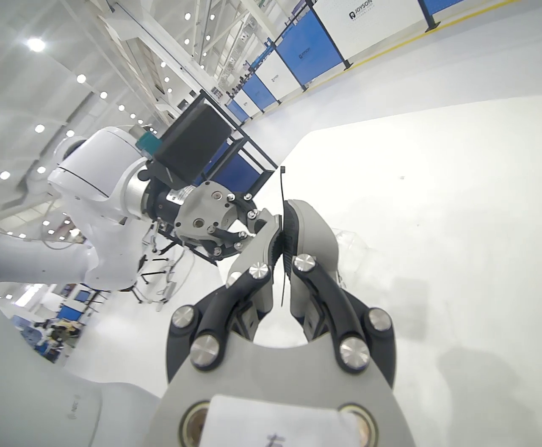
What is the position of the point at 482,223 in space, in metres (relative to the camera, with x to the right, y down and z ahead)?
(0.238, 0.011, 0.230)

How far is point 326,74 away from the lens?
4014 millimetres

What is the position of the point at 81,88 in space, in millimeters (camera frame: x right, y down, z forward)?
(-4331, -2751, 3966)

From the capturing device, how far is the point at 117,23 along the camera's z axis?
10.647 feet

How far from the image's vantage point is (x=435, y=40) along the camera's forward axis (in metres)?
1.983

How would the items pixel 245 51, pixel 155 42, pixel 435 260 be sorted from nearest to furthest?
pixel 435 260
pixel 155 42
pixel 245 51

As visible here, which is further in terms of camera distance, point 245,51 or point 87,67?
point 245,51

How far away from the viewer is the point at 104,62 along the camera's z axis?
399.2 centimetres

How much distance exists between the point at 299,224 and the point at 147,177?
194 millimetres

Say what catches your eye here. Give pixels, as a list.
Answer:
- zip tie [282,190]

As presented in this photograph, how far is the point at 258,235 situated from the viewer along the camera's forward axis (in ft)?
0.358

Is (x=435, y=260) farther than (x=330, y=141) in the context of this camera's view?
No

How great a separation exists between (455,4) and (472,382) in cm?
335.3

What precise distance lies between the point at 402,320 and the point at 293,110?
4548mm

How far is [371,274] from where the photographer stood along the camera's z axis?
0.942 ft

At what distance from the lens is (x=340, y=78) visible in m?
3.418

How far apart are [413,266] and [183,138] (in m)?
0.291

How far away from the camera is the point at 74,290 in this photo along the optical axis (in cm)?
382.3
